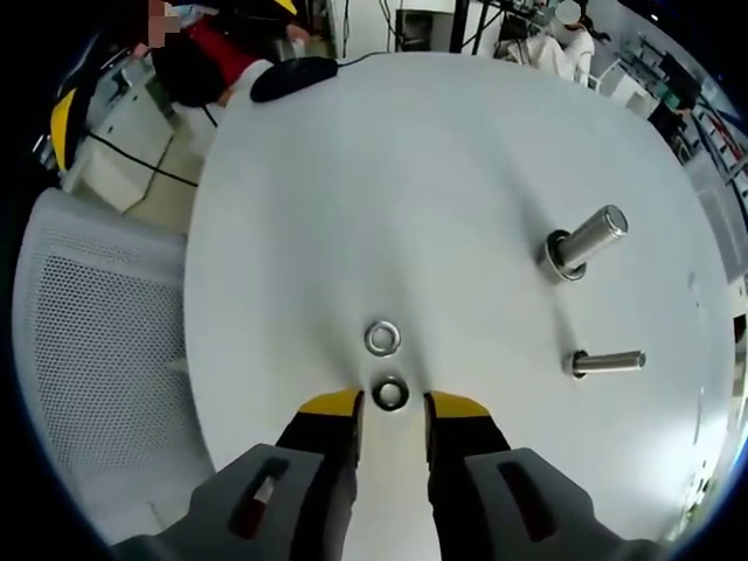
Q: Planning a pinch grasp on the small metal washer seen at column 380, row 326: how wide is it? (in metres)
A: 0.018 m
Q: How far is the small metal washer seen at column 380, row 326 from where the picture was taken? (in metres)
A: 0.131 m
